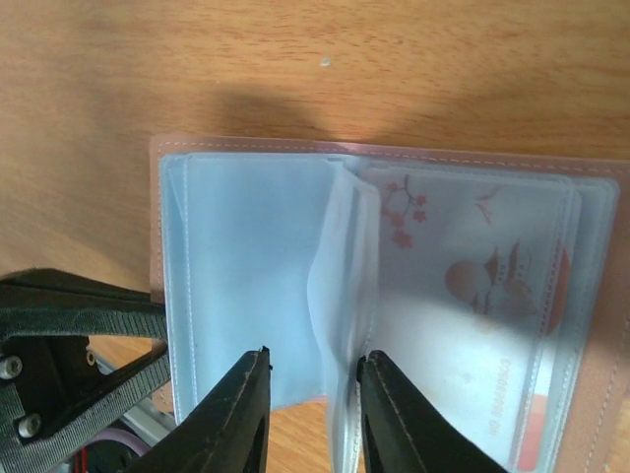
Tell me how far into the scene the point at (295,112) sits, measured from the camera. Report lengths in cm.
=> Approximately 14.2 centimetres
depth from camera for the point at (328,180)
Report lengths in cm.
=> Approximately 13.2 centimetres
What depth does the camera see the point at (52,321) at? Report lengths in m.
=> Approximately 0.124 metres
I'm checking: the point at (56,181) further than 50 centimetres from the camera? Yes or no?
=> No
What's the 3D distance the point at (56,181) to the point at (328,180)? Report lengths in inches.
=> Approximately 8.6 inches
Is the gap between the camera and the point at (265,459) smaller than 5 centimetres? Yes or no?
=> No
